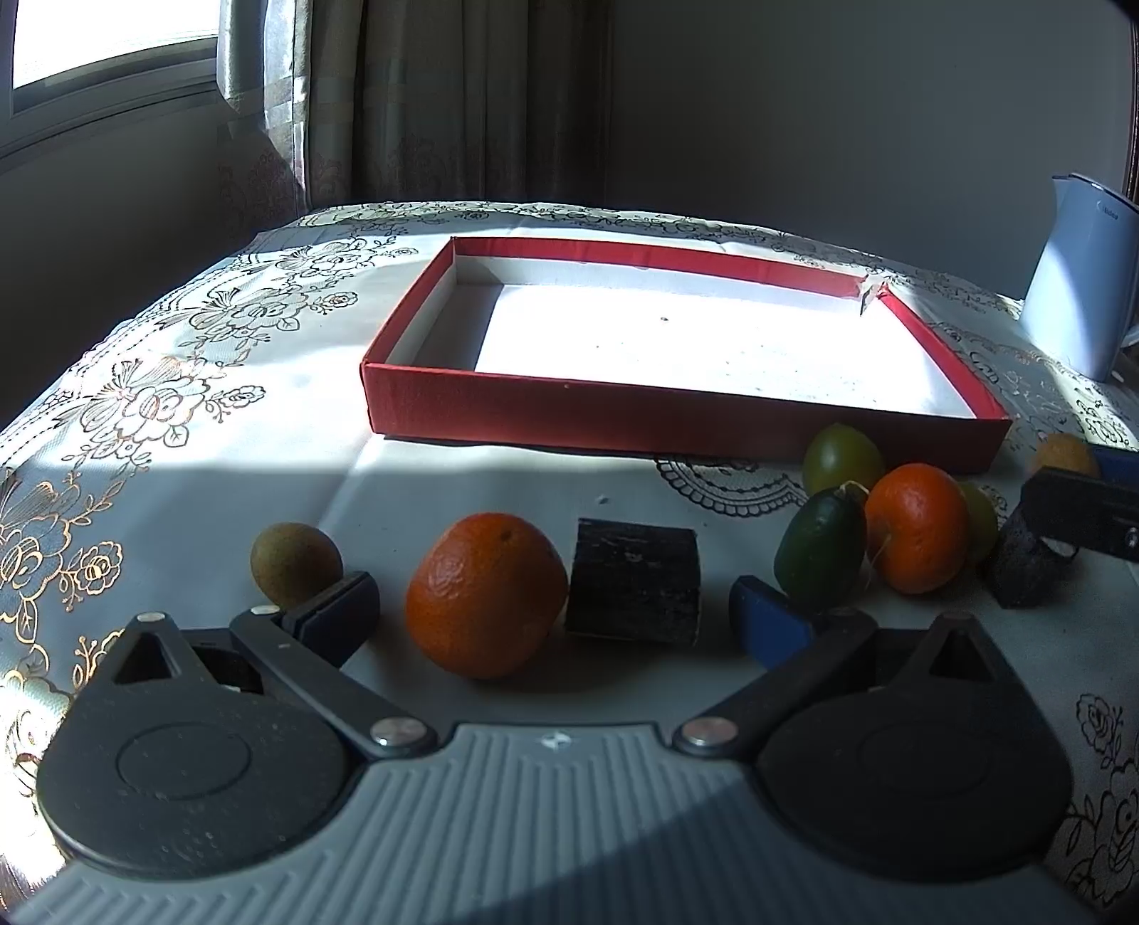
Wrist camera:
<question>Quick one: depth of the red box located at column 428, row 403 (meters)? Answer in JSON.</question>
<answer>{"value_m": 0.199}</answer>
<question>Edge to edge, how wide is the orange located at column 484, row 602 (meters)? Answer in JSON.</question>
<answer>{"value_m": 0.035}</answer>
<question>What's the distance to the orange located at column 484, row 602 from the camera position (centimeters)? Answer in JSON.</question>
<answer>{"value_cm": 11.4}</answer>
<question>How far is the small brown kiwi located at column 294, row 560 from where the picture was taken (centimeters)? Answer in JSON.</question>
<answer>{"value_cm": 13.3}</answer>
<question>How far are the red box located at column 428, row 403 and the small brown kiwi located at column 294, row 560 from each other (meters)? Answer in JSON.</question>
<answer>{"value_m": 0.085}</answer>
